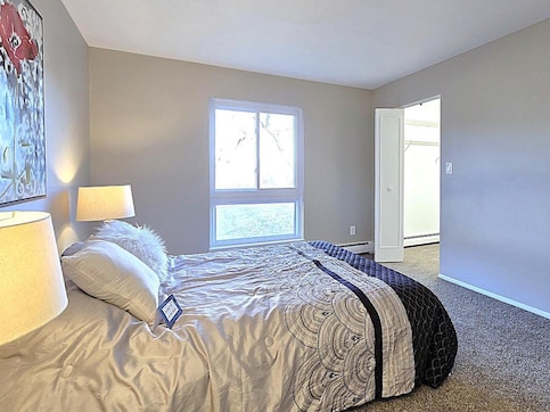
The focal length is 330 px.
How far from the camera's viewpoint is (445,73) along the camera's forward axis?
3.39 meters

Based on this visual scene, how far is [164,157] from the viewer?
147 inches

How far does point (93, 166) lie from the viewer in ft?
11.5

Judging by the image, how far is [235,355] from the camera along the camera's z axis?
1444 millimetres

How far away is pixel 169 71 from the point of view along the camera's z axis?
3.64m

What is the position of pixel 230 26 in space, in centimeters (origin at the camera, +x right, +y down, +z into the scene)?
(-37, -154, 274)

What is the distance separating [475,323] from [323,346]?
67.3 inches

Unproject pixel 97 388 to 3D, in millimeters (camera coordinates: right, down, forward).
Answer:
(-608, 630, 1256)

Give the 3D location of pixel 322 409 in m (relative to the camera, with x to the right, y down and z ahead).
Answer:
(0.24, 0.95, 1.59)

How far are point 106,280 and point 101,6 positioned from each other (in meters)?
2.17

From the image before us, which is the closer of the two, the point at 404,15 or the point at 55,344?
the point at 55,344

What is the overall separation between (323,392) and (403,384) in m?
0.47

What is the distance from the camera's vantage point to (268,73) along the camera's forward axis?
4.02 metres

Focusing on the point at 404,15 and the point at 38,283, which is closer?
the point at 38,283

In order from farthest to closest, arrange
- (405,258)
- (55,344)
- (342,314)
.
(405,258), (342,314), (55,344)

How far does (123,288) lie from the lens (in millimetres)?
1515

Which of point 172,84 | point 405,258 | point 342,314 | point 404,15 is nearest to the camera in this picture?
point 342,314

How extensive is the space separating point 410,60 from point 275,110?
175cm

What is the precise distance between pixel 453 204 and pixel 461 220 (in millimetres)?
193

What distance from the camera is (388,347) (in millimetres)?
1679

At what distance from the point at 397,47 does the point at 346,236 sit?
2.64m

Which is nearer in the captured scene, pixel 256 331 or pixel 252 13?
pixel 256 331

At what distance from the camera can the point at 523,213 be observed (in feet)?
8.88
